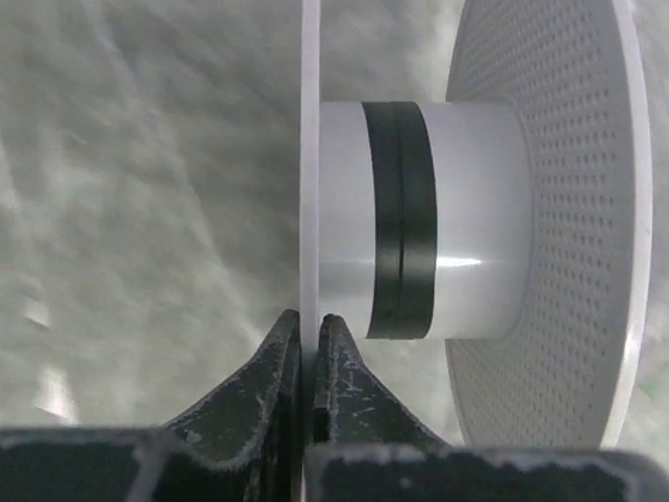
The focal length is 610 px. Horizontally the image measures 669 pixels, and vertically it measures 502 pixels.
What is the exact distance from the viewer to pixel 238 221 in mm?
292

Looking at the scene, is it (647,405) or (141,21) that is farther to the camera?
(647,405)

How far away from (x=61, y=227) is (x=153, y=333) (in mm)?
62

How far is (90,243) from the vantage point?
0.856 feet

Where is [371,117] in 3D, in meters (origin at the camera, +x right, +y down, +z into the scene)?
(0.011, -0.040, 0.181)

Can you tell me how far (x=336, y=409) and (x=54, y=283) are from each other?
206 mm

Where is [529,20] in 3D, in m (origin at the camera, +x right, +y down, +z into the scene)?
(0.055, -0.065, 0.169)

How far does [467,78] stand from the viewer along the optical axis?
8.57 inches

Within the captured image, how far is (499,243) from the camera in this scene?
0.176m

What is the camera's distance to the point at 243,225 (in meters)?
0.294

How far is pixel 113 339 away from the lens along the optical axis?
0.270m

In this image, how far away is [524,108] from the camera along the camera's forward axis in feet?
0.576

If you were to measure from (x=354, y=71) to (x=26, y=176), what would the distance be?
163 mm

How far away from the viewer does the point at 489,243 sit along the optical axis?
0.575 feet

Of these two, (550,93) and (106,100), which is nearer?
(550,93)

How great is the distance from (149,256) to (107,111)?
6.5cm

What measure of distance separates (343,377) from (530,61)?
11.4 cm

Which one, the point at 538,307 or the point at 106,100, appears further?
the point at 106,100

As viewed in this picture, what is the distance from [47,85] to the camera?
24.6 centimetres

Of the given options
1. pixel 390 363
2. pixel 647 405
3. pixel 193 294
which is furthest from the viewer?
pixel 647 405

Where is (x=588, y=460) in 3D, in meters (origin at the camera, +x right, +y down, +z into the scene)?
(0.014, 0.012, 0.034)

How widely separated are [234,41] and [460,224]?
163mm

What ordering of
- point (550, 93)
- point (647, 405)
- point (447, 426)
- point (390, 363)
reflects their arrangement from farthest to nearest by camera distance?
point (647, 405)
point (447, 426)
point (390, 363)
point (550, 93)
